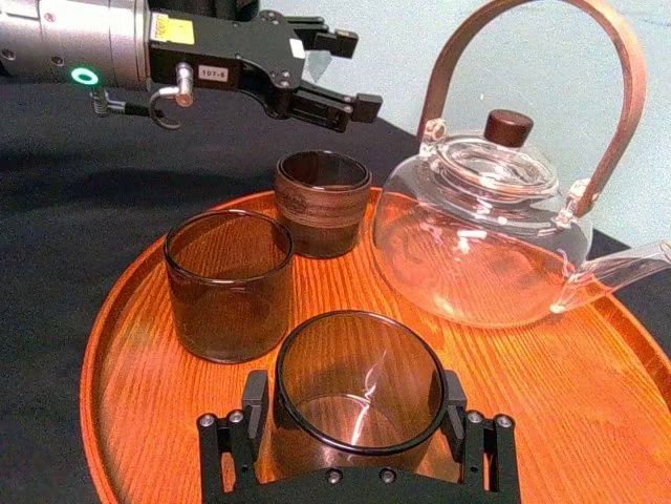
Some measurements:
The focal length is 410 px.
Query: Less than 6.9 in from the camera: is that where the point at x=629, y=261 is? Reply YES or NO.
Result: NO
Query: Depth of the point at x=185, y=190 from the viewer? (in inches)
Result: 15.4 in
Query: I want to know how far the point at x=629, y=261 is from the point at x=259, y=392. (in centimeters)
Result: 20.7 cm
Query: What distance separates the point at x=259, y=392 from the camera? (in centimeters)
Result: 16.3 cm
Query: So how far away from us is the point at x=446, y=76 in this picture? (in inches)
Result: 11.1 in
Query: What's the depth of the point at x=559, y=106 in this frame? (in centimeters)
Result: 42.9 cm
